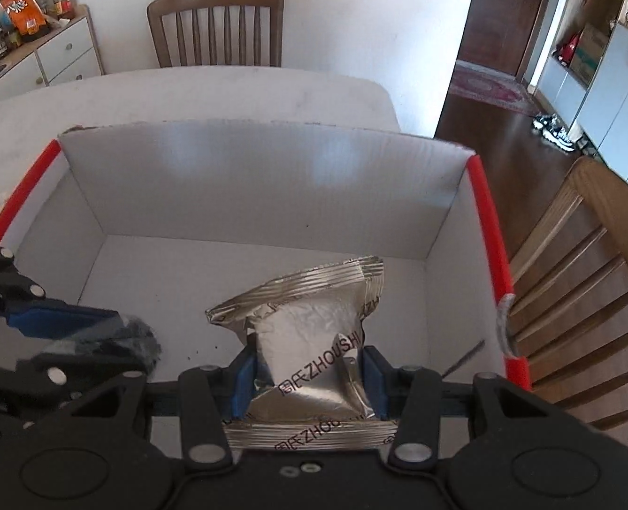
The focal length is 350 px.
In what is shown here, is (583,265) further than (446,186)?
Yes

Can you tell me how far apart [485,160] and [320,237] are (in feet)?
5.47

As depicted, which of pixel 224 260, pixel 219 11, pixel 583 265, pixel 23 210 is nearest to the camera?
pixel 23 210

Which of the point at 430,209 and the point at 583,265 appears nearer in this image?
the point at 430,209

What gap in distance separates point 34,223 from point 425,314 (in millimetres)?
274

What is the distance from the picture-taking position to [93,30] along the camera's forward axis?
88.9 cm

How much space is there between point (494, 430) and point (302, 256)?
21.2cm

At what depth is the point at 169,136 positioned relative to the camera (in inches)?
7.46

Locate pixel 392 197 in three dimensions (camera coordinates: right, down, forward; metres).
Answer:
(0.049, -0.036, 0.215)

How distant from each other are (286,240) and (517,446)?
22.1 centimetres

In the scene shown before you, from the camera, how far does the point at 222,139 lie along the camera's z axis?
191mm

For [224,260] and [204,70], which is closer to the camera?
[224,260]

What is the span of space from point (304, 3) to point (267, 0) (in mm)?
125

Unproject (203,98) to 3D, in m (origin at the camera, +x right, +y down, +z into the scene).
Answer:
(-0.141, -0.202, 0.403)

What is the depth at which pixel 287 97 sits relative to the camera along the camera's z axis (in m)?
0.40

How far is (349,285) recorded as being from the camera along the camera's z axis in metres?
0.16

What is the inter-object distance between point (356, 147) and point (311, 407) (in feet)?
0.45

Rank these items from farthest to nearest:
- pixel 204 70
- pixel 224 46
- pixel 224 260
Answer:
pixel 224 46, pixel 204 70, pixel 224 260

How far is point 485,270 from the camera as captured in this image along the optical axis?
5.84 inches

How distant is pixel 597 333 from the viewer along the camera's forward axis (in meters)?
0.95

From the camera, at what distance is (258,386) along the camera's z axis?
0.12 metres

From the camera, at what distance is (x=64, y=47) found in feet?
2.55

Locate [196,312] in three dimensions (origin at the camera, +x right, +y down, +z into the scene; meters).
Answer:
(-0.081, 0.039, 0.230)
